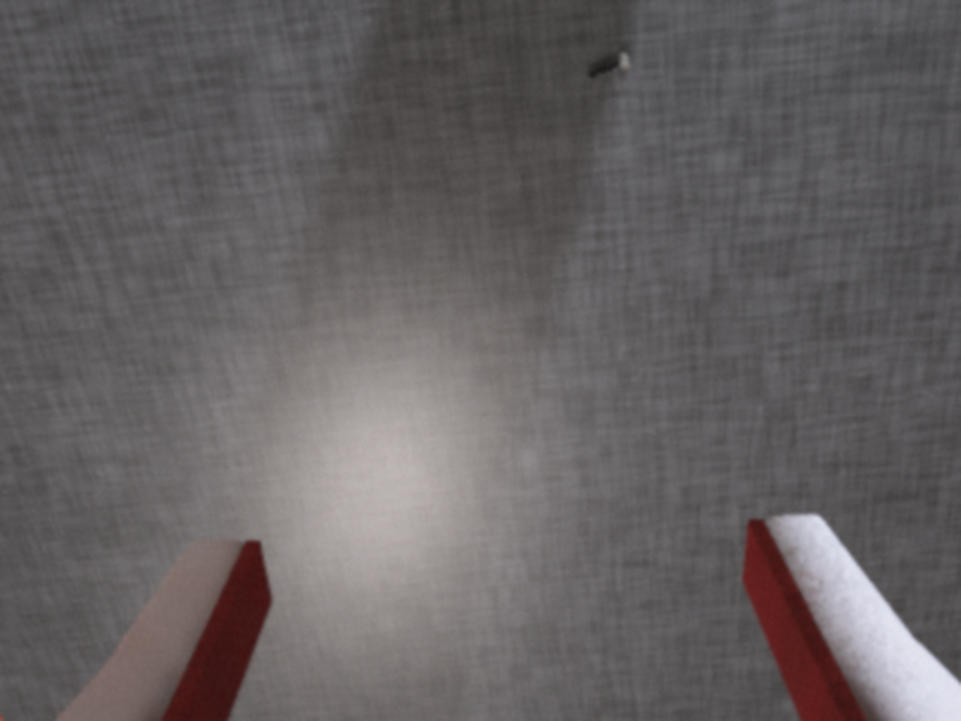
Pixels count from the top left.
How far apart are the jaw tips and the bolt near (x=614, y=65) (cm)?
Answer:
The fingertips are 26.7 centimetres from the bolt near (x=614, y=65).
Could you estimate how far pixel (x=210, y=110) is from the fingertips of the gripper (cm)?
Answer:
approx 29.2 centimetres
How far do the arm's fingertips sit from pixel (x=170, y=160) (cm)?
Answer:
Roughly 30.0 centimetres.
